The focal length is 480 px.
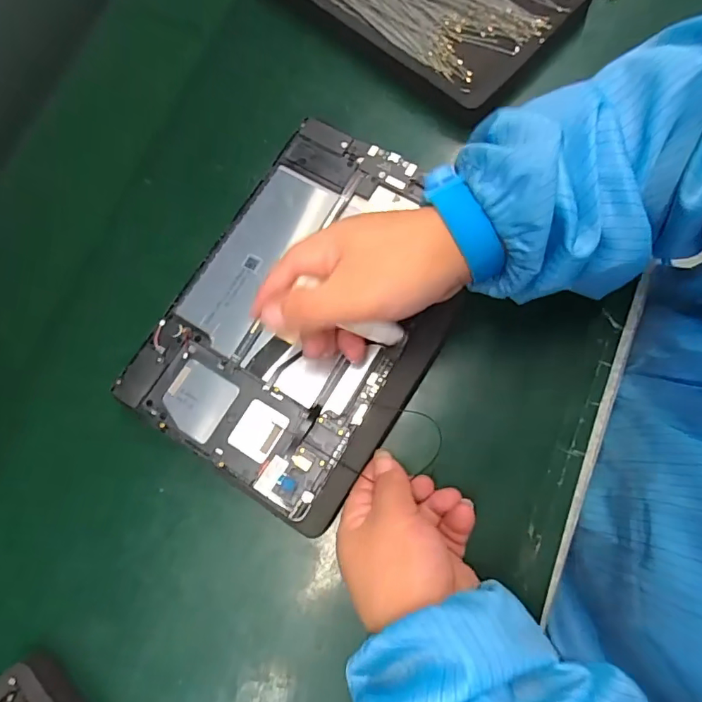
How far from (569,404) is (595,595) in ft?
0.379

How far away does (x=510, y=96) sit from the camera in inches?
14.74

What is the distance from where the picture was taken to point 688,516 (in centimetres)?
22.0

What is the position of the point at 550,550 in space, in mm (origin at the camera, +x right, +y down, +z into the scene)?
(122, 122, 296)

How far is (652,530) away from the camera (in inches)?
9.30

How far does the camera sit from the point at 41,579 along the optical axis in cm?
31.4

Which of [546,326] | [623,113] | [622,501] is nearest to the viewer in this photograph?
[623,113]

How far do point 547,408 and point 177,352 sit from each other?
0.252 metres

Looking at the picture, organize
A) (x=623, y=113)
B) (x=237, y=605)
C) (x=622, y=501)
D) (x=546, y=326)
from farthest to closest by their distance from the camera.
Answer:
(x=546, y=326)
(x=237, y=605)
(x=622, y=501)
(x=623, y=113)

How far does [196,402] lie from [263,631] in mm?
148

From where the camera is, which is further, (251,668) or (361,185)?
(361,185)

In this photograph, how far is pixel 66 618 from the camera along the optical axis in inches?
12.03

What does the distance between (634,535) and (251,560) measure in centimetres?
22.2

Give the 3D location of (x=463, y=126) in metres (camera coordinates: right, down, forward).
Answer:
(0.086, -0.172, 0.371)

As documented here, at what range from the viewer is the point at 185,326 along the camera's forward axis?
32.3cm

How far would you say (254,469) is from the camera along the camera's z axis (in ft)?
0.974

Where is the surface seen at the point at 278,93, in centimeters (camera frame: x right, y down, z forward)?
(-6.0, -21.4, 40.3)

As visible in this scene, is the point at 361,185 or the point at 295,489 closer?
the point at 295,489

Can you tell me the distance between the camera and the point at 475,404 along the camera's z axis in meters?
0.343

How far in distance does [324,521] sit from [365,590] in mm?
60

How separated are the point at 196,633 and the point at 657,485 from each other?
28.0 centimetres

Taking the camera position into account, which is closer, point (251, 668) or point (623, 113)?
point (623, 113)

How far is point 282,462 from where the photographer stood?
0.974 feet
